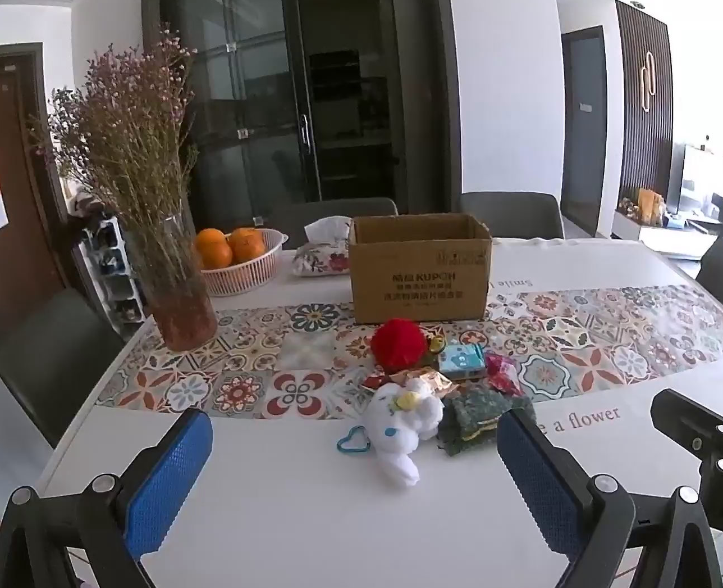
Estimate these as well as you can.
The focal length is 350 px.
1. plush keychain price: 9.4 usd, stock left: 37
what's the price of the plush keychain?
9.4 usd
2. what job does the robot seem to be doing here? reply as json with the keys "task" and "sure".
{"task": "probably picking up the small items on the table, maybe to put them in the box", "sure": false}
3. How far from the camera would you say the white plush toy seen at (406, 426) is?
The white plush toy seen at (406, 426) sits about 357mm away.
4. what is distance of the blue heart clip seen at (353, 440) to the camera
Around 399mm.
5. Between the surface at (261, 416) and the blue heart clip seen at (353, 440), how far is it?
They're about 136mm apart.
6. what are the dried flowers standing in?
they're standing in a glass vase at the left side of the table.
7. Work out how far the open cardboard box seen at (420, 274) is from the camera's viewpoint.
The depth is 553mm.
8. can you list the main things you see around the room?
table, chairs, dried flowers, oranges, tissues, cardboard box, plush toy, fuzzy red ball, small packets, doors
